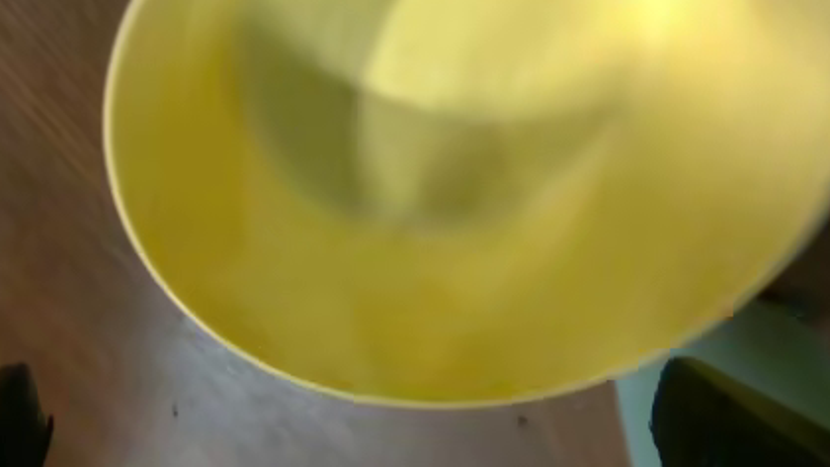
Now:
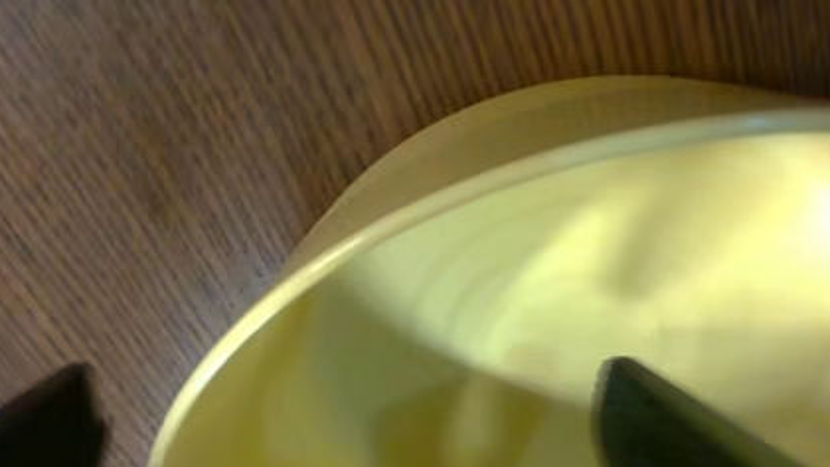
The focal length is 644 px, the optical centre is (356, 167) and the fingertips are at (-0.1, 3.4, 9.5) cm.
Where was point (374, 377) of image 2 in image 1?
[309, 127]
